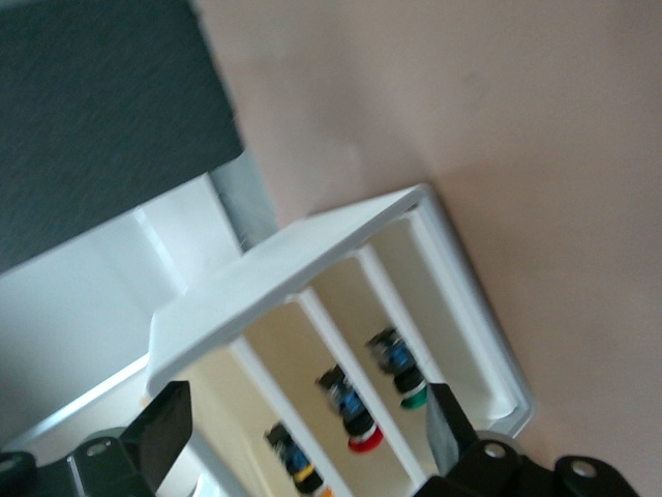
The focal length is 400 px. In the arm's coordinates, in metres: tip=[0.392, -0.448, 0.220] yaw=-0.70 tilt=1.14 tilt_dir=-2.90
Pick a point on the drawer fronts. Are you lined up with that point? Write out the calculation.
Drawer fronts: pixel (309, 311)
Where the gripper would land if it went straight down: (598, 170)
Error right in the image ~ -0.097 m
Error up in the image ~ -0.124 m
Image right, in the arm's axes = (cos(yaw), sin(yaw)) = (cos(-0.70), sin(-0.70)) = (0.765, -0.644)
Image up, in the arm's axes = (-sin(yaw), cos(yaw)) = (0.644, 0.765)
Move = error right * image right + error up * image up = -0.097 * (0.765, -0.644) + (-0.124) * (0.644, 0.765) = (-0.154, -0.032) m
Target = tip + move = (0.392, -0.448) + (-0.154, -0.032) = (0.238, -0.480) m
Length of the move = sqrt((-0.154)**2 + (-0.032)**2) = 0.157 m
Lined up (within 0.02 m)? 0.157 >= 0.02, so no
